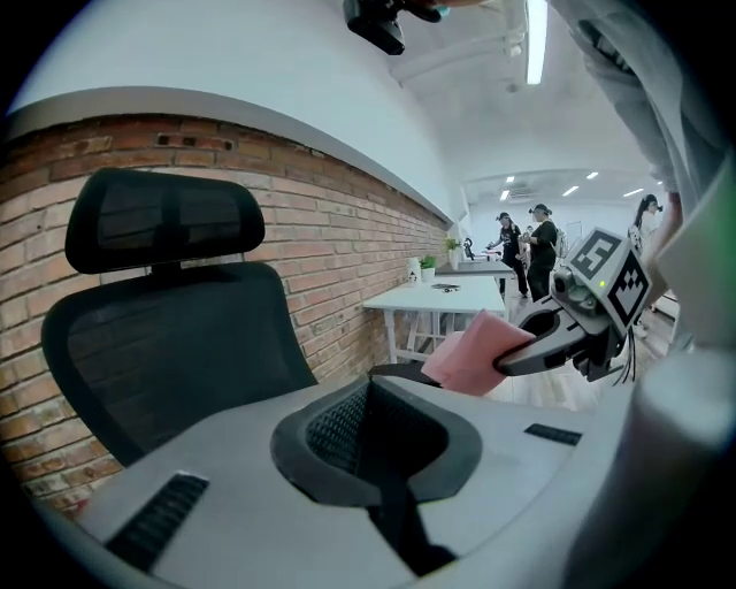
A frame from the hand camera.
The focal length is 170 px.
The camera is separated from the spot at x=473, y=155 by 249.4 cm.
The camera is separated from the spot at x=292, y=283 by 57.4 cm.
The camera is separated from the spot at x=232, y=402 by 26.7 cm.
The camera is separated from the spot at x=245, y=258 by 44.0 cm.
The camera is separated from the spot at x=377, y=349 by 102.0 cm.
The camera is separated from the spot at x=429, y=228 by 205.1 cm.
